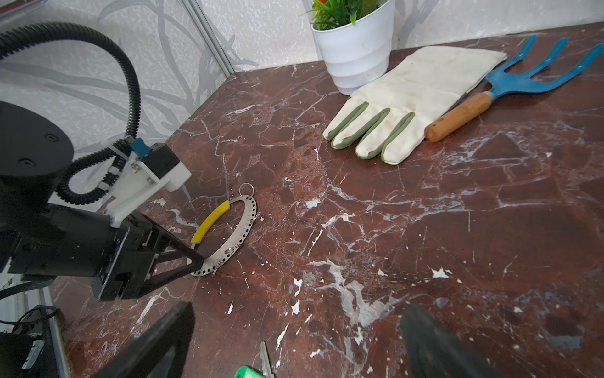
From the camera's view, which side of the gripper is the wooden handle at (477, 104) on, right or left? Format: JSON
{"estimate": "right"}
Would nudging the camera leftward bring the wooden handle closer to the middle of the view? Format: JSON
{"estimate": "no"}
